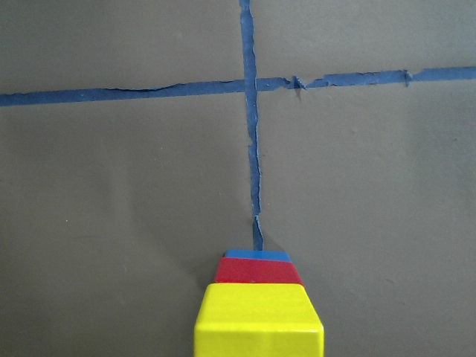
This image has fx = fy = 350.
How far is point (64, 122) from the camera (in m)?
0.279
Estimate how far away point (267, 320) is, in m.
0.157
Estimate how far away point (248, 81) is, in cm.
27.7
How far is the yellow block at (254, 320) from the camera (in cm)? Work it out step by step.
True size: about 5.6 cm
Opposite edges: (197, 320), (319, 320)
Apparent size = 319 - 197 = 122 px
Depth = focal length * true size / apparent size = 350 * 5.6 / 122 = 16.1 cm
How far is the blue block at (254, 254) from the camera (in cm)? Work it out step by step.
True size: about 5.0 cm
Opposite edges: (225, 252), (288, 257)
Apparent size = sqrt((288 - 225)^2 + (257 - 252)^2) = 63 px
Depth = focal length * true size / apparent size = 350 * 5.0 / 63 = 27.8 cm
